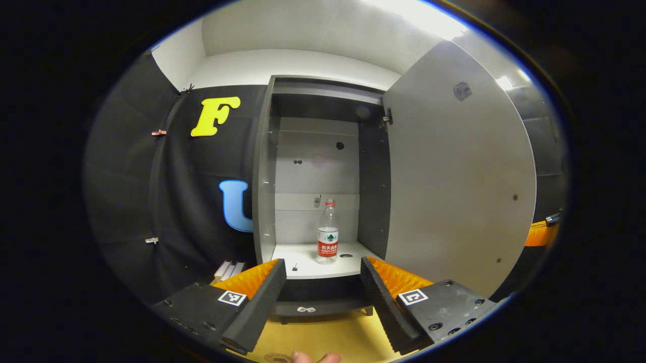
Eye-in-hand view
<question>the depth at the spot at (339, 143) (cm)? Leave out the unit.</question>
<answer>69.8</answer>
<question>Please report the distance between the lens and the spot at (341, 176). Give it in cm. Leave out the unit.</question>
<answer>68.9</answer>
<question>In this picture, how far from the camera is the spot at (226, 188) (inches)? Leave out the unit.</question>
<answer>28.5</answer>
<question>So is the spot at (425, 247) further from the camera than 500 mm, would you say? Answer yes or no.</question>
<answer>No</answer>
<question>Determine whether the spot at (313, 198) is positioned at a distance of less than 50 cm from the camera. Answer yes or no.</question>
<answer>No</answer>
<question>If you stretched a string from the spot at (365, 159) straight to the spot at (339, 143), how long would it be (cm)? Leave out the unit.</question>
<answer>14.6</answer>
